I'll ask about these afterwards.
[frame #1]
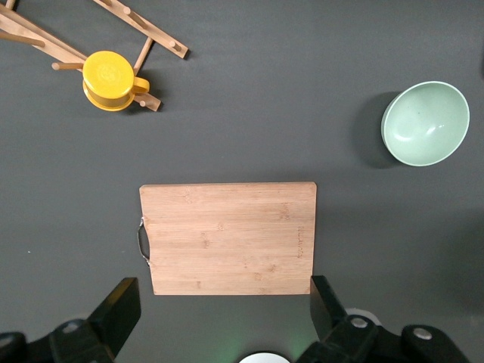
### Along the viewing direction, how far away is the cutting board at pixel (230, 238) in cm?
57.6 centimeters

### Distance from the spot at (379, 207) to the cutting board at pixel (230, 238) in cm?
29.4 centimeters

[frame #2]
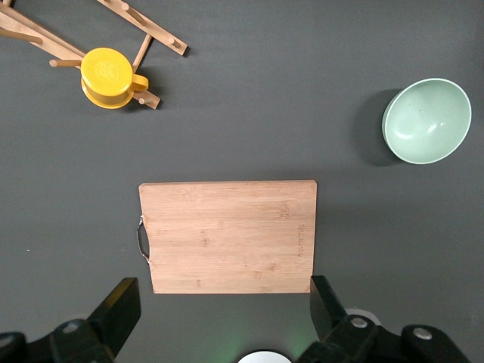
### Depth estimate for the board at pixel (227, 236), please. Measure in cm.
57.4 centimeters

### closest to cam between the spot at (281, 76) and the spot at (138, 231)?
the spot at (281, 76)

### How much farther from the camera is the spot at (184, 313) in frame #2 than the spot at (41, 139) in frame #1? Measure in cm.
9.8 centimeters

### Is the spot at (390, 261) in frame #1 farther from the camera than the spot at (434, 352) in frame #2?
yes

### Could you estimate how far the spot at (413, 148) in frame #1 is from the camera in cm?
51.3 centimeters

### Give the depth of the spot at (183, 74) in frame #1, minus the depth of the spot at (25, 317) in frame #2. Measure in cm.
-14.9 centimeters

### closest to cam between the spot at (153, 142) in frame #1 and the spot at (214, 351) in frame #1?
the spot at (153, 142) in frame #1

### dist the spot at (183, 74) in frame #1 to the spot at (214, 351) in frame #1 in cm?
59.8 centimeters

